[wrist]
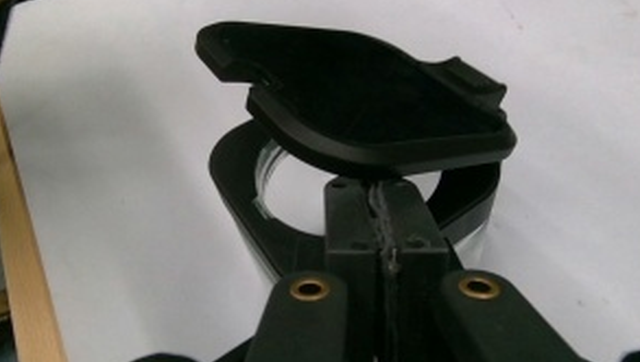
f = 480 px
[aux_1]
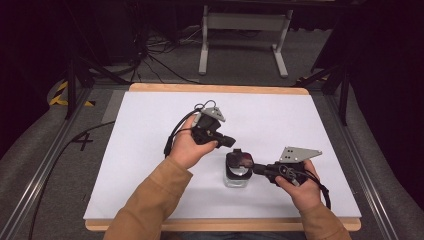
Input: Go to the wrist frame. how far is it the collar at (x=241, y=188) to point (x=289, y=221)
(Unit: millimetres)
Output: roughly 94 millimetres
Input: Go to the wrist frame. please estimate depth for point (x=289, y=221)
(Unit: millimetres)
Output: roughly 236 millimetres
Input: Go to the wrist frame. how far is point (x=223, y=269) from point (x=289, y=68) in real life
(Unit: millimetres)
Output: roughly 120 millimetres
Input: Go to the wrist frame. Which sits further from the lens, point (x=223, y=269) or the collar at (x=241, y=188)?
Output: point (x=223, y=269)
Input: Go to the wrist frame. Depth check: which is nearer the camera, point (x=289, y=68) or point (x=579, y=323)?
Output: point (x=289, y=68)
